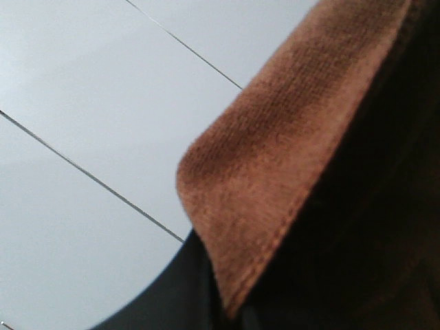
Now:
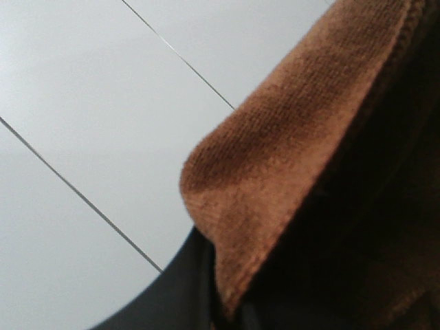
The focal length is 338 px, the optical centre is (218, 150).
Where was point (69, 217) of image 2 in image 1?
[115, 211]
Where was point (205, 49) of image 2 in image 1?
[215, 38]
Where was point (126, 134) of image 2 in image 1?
[154, 129]
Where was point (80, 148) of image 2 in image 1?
[114, 148]
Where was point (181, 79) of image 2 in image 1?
[197, 70]
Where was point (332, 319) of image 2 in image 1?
on the gripper
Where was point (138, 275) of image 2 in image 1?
hidden
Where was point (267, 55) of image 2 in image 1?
[274, 36]
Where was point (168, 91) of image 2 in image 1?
[186, 83]
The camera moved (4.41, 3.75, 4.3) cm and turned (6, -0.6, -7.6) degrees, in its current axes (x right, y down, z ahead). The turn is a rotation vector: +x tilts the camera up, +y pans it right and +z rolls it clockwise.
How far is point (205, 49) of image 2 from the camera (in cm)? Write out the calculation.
In image 1: (215, 38)
Lens distortion: small
Corrected for the turn = (215, 38) rotated by (-6, 0.6, 7.6) degrees = (231, 77)
Shift in y = 77 - 49 = 28 px
Pixels from centre = 77 - 150 = -73 px
Depth = (focal length * move down - pixels from centre * move ahead) / shift = (338 * 3.75 - (-73) * 4.3) / 28 = (1267.5 - (-313.9)) / 28 = 1581.4 / 28 = 56.5 cm
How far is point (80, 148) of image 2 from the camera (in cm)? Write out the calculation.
In image 1: (114, 148)
Lens distortion: small
Corrected for the turn = (114, 148) rotated by (-6, 0.6, 7.6) degrees = (116, 170)
Shift in x = 116 - 80 = 36 px
Pixels from centre = 116 - 218 = -102 px
Depth = (focal length * move right - pixels from centre * move ahead) / shift = (338 * 4.41 - (-102) * 4.3) / 36 = (1490.58 - (-438.6)) / 36 = 1929.18 / 36 = 53.6 cm
